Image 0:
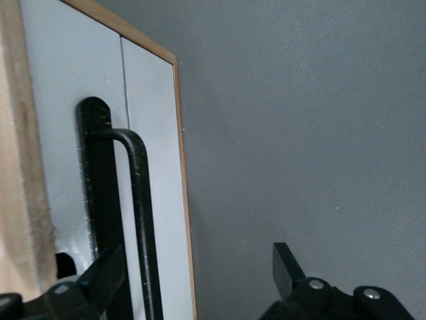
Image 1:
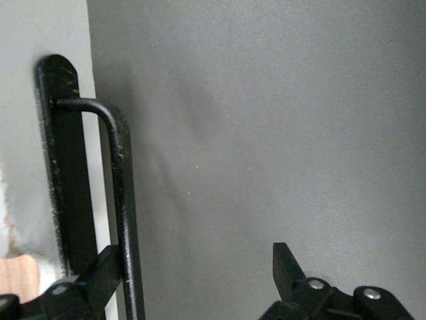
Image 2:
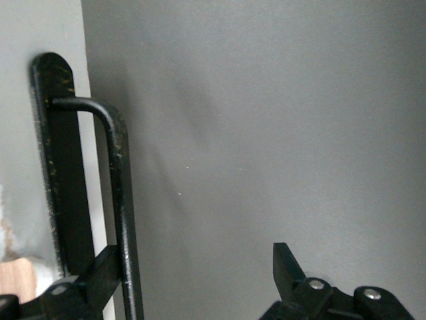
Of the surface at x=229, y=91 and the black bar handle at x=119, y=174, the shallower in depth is the black bar handle at x=119, y=174.
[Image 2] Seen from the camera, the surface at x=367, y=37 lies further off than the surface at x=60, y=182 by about 11 cm.
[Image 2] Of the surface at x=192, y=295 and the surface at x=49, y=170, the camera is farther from the surface at x=192, y=295.
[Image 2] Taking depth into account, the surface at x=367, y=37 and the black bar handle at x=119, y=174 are 26 cm apart.
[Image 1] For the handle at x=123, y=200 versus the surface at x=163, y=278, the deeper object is the surface at x=163, y=278.
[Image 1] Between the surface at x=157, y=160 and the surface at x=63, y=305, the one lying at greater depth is the surface at x=157, y=160.
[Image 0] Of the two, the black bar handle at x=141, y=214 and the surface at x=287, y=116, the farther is the surface at x=287, y=116.
